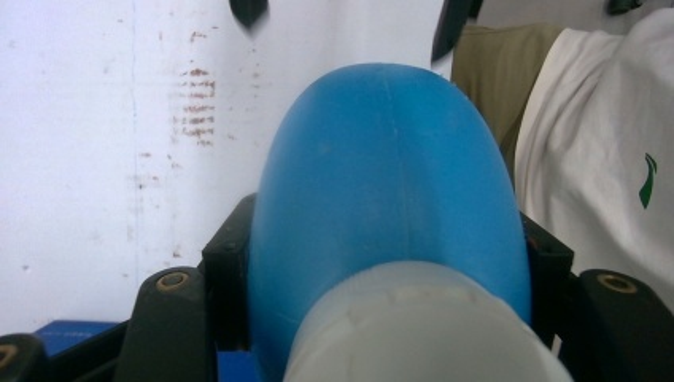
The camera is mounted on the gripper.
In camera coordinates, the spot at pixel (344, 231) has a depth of 6.8 cm.
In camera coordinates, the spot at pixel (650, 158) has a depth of 32.7 cm.
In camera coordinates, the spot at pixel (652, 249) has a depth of 33.4 cm.
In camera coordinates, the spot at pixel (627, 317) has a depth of 5.9 cm.
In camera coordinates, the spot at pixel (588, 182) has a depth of 35.4 cm.
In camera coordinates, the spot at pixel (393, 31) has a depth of 32.2 cm.
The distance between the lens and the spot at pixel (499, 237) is 7.1 cm.
